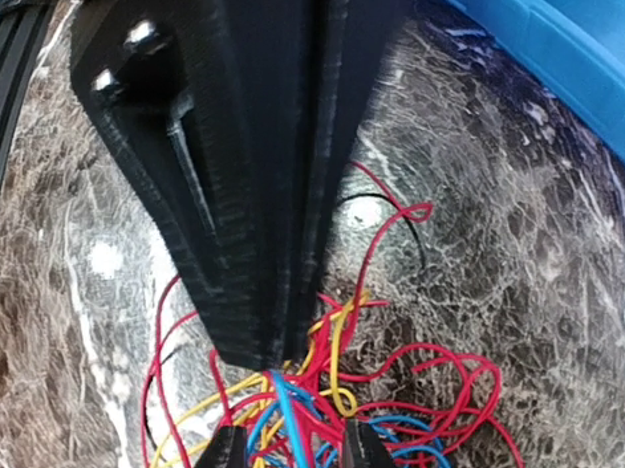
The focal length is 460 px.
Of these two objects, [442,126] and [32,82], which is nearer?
[442,126]

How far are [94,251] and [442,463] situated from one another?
0.634 feet

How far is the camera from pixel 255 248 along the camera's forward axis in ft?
0.239

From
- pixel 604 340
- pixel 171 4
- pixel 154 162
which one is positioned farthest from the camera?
pixel 604 340

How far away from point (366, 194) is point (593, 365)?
0.135 meters

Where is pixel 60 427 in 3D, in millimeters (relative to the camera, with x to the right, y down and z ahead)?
(-119, 94, 181)

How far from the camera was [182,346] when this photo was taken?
0.195 m

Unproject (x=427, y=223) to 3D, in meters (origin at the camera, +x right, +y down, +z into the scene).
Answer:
(0.054, -0.005, 0.209)

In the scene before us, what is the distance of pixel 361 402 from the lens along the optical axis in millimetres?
179

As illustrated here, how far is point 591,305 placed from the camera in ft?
0.603

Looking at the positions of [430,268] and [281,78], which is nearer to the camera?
[281,78]

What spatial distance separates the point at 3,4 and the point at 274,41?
43.7 centimetres

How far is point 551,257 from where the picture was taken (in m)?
0.195

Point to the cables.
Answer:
(438, 426)

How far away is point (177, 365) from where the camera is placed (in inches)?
7.54

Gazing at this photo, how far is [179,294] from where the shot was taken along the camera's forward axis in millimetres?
205

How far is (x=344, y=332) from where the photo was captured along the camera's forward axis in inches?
7.42

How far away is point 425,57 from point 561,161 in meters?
0.100
